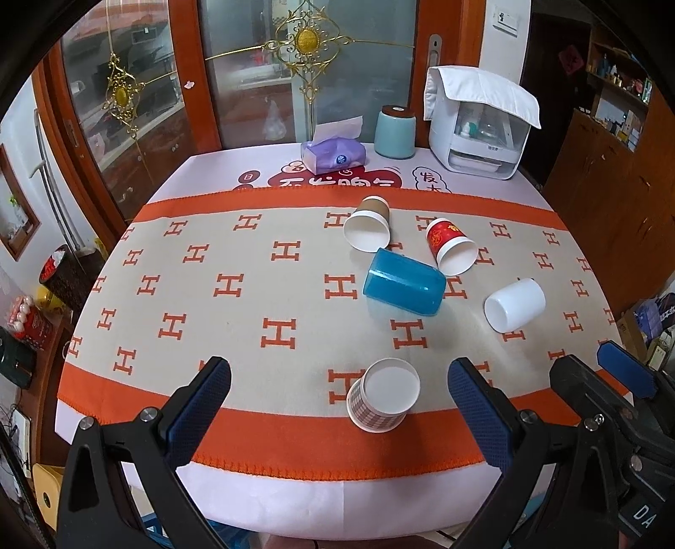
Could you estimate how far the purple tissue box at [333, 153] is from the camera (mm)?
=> 548 millimeters.
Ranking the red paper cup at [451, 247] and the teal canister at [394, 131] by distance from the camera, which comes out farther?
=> The teal canister.
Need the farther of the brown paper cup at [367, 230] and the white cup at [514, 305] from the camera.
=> The brown paper cup.
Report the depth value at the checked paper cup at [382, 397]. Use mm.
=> 209 millimeters.
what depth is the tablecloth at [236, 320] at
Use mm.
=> 347 millimeters.
